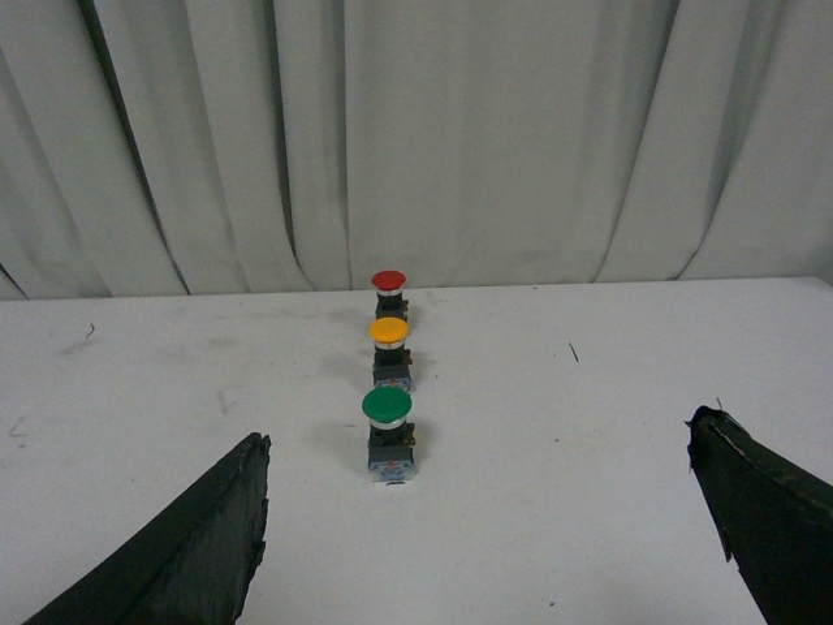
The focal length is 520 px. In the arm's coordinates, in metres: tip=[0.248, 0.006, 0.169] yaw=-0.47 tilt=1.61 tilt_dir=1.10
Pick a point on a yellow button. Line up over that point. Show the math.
Yellow button: at (388, 349)
Going straight down, the gripper lands: below the picture
Offset right in the picture ~ -0.039 m
Offset up in the picture ~ 0.336 m
Picture right, in the arm's axes = (cos(yaw), sin(yaw)) = (cos(-0.47), sin(-0.47)) = (0.892, -0.453)
Picture up, in the arm's axes = (-sin(yaw), cos(yaw)) = (0.453, 0.892)
Move = offset right * picture right + offset up * picture up = -0.039 * (0.892, -0.453) + 0.336 * (0.453, 0.892) = (0.117, 0.317) m
Target = tip + move = (0.248, 0.006) + (0.117, 0.317) = (0.365, 0.323) m
Length of the move = sqrt(0.117**2 + 0.317**2) = 0.338 m
Lined up to begin with (within 0.02 m)? 0.338 >= 0.02, so no
